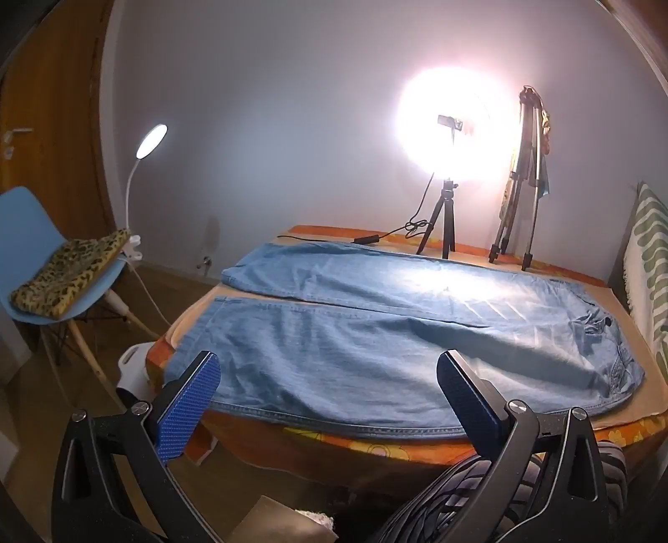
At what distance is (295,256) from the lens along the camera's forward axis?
574 mm

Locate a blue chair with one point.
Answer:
(41, 259)

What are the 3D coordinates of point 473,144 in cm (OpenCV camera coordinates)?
(37.5, -35.1, 53.1)

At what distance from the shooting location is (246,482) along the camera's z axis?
1.376ft

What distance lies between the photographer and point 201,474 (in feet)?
1.359

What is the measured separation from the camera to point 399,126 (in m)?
0.556

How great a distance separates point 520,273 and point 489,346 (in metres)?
0.327

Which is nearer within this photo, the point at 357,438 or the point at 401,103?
the point at 357,438

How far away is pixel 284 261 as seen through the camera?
559mm

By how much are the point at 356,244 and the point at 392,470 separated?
463mm

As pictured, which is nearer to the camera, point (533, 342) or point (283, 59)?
point (533, 342)

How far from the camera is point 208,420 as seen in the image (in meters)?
0.284

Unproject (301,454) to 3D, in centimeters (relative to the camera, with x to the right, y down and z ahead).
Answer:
(-3.5, 21.4, 25.8)

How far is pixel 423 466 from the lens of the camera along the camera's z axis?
20.1 cm

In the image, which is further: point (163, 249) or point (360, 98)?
point (163, 249)

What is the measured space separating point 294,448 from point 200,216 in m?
0.936

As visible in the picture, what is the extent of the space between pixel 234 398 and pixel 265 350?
81 millimetres

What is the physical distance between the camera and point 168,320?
88.7 cm
